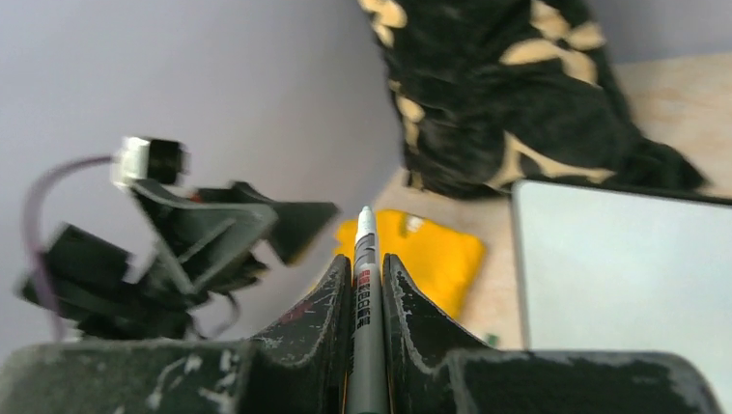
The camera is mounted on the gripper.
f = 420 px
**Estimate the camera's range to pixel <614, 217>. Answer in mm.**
About 309 millimetres

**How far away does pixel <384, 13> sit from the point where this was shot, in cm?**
About 57.1 centimetres

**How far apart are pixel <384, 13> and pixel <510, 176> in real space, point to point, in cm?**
About 28.2 centimetres

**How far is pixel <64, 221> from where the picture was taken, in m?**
About 0.642 metres

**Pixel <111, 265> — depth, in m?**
About 0.352 metres

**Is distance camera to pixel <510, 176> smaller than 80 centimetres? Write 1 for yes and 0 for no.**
1

